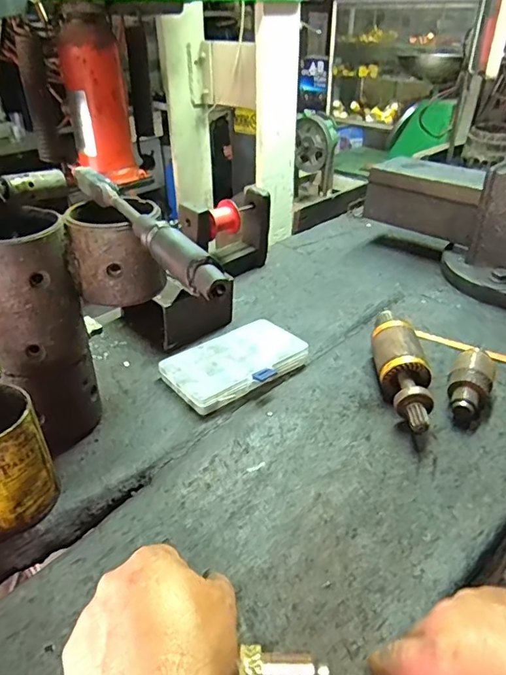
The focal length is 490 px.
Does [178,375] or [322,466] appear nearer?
[322,466]

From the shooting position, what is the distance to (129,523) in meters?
0.459

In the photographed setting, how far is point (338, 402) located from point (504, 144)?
0.862 m

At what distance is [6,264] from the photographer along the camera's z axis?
1.336 feet

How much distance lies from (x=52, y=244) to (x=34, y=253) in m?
0.020

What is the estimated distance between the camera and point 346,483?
50.0 centimetres

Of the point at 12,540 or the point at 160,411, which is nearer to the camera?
the point at 12,540

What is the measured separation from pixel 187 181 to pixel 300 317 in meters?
0.694

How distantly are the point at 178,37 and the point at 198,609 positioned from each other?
3.789 ft

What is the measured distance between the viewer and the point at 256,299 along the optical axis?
0.797 meters

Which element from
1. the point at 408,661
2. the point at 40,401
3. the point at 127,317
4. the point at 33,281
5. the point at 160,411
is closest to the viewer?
the point at 408,661

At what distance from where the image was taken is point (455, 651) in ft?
0.891

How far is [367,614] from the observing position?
391 mm

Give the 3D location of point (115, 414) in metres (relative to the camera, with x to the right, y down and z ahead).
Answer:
(-0.159, 0.089, 0.566)

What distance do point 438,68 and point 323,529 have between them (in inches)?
53.54

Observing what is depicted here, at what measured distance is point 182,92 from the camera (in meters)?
1.163

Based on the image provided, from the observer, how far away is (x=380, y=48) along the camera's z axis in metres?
1.782

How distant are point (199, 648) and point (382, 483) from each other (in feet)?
0.889

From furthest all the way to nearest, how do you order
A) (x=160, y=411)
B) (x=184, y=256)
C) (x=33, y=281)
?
(x=160, y=411) > (x=33, y=281) > (x=184, y=256)

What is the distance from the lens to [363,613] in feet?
1.287

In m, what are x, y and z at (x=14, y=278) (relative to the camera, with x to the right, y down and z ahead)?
(-0.202, -0.050, 0.414)

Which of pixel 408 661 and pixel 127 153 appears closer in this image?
pixel 408 661

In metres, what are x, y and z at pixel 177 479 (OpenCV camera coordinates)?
(-0.076, 0.143, 0.496)
